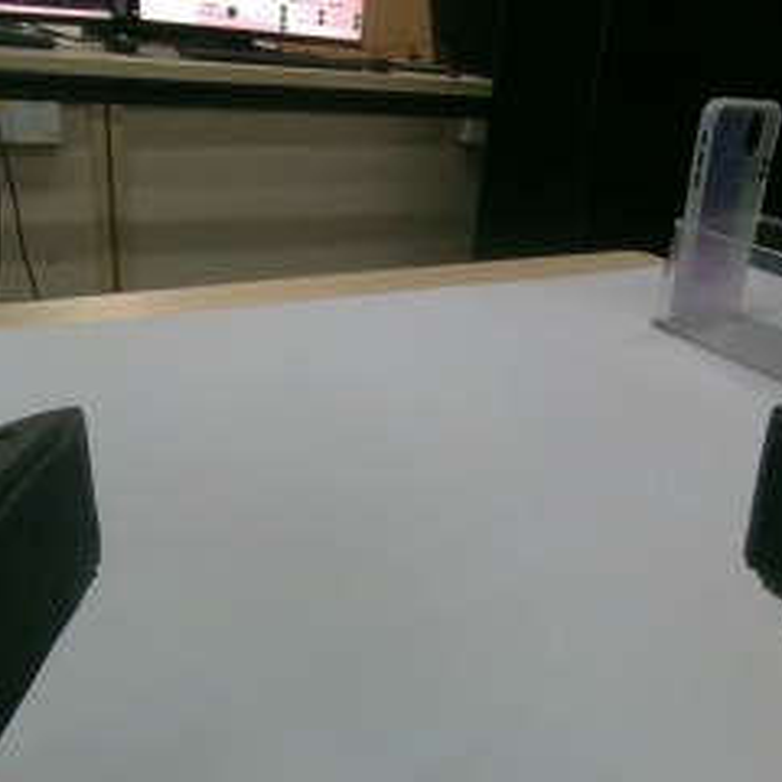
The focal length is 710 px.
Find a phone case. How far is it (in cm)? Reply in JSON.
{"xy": [738, 122], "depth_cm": 43.9}
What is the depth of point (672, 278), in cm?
46.3
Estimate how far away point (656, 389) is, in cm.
39.4
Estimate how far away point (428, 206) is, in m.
1.852
